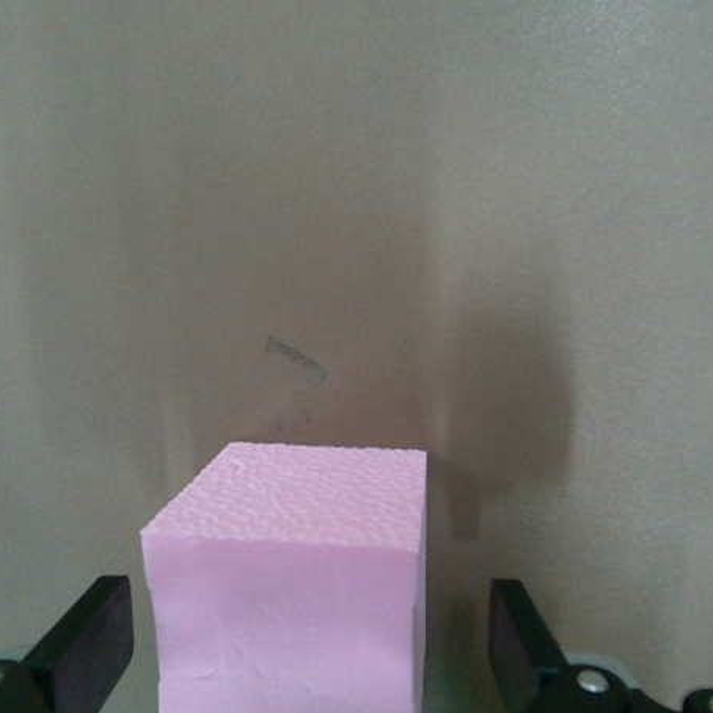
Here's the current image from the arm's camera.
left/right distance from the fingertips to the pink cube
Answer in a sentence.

It comes to 0.2 cm left.

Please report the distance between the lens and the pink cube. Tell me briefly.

Around 12.1 cm.

